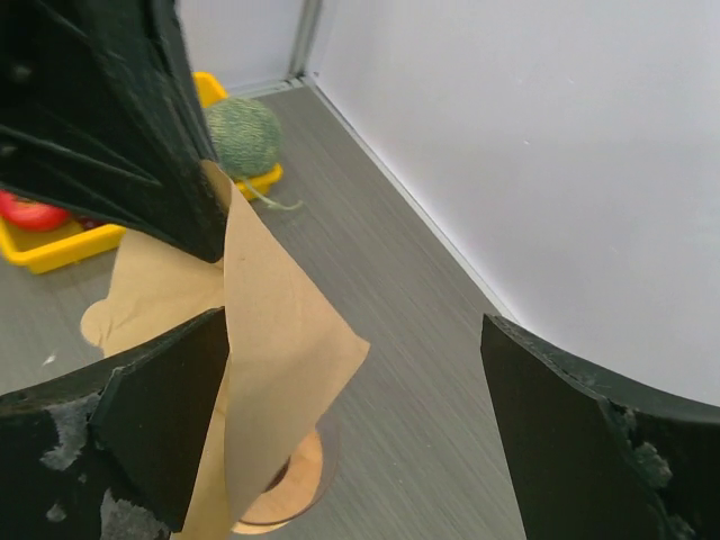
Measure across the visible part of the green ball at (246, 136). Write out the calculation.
Actual size ≈ 10.8 cm
Opposite edges: (234, 96), (259, 175)
Size in pixels = √((259 - 234)² + (175 - 96)²) = 83 px
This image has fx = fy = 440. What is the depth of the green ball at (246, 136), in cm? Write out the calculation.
Distance from the camera = focal length × actual size / size in pixels = 440 × 10.8 / 83 = 57.3 cm
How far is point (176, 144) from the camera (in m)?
0.14
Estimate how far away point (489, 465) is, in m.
0.62
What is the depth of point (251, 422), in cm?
13.2
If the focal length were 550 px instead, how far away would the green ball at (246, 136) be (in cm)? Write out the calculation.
Distance from the camera = focal length × actual size / size in pixels = 550 × 10.8 / 83 = 71.6 cm
